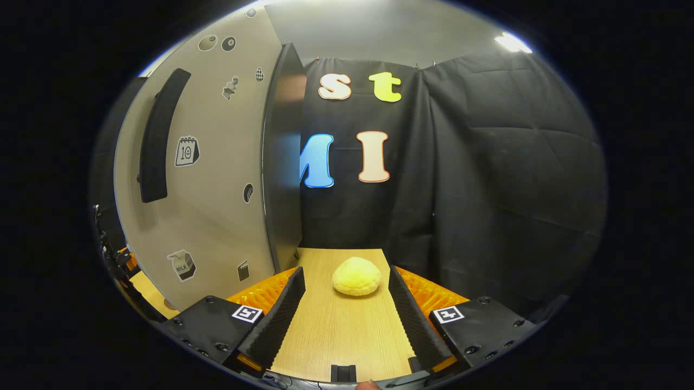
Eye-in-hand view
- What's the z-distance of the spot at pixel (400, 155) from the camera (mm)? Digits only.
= 930
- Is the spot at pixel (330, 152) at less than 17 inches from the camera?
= no
